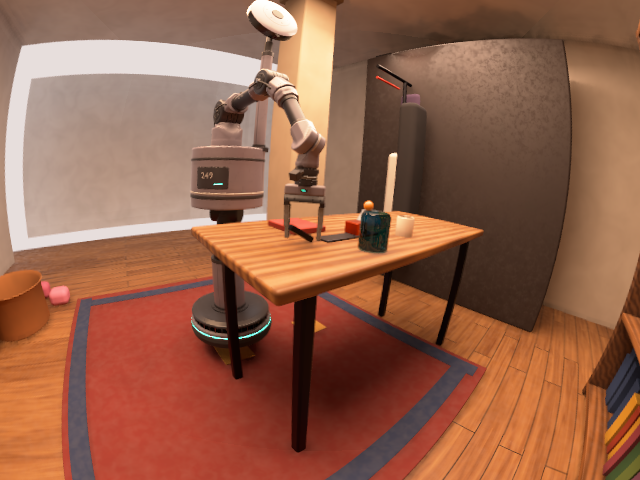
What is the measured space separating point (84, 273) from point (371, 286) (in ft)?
9.223

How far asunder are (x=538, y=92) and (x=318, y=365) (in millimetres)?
2309

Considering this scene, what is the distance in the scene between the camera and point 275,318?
1685 millimetres

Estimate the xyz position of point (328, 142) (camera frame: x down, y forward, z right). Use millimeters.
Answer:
(-1524, 4011, 133)

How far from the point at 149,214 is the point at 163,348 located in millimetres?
3801

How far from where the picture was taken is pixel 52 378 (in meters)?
0.734

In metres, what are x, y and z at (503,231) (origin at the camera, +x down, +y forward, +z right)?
(-0.063, 1.668, 1.358)

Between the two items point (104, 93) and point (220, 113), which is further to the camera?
point (104, 93)

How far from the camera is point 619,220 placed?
4.249 feet

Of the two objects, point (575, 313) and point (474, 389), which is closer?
point (474, 389)

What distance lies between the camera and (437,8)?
5.479ft

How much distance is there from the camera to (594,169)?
1.440 m

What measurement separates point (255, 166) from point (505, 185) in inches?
67.54

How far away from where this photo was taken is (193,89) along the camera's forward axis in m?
4.034

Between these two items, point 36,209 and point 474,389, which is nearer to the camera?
point 474,389

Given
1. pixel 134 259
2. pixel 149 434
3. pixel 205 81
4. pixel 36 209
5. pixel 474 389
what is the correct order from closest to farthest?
pixel 149 434, pixel 474 389, pixel 134 259, pixel 36 209, pixel 205 81

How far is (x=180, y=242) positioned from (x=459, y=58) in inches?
145.50

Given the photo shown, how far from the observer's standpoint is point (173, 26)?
2.072 meters

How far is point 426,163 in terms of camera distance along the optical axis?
2.097 m

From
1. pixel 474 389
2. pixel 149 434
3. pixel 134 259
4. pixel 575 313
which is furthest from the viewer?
pixel 134 259

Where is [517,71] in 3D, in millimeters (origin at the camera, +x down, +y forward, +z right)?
(-1253, 1333, 1469)

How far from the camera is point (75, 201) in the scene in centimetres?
313.9

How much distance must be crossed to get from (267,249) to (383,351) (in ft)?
3.422
